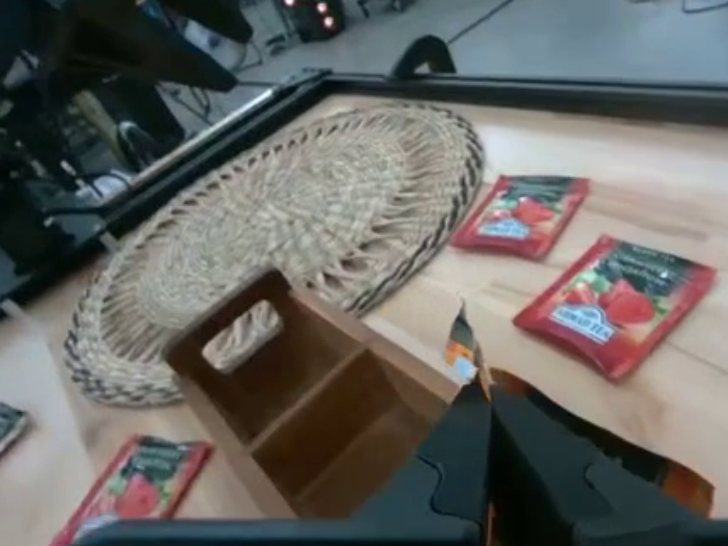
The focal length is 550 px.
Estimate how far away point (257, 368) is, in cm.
29.0
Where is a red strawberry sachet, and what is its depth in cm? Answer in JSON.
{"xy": [143, 483], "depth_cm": 28.7}
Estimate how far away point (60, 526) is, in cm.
29.3
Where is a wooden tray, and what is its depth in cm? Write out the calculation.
Position in the image: (320, 414)
Edge pixels: (229, 460), (363, 327)
Span in the image = sqrt((363 - 229)**2 + (460 - 327)**2) = 189 px
Physical span ~ 7.6 cm
Distance from the camera = focal length * physical span / span in the image = 550 * 7.6 / 189 = 22.1 cm
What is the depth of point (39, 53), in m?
0.214
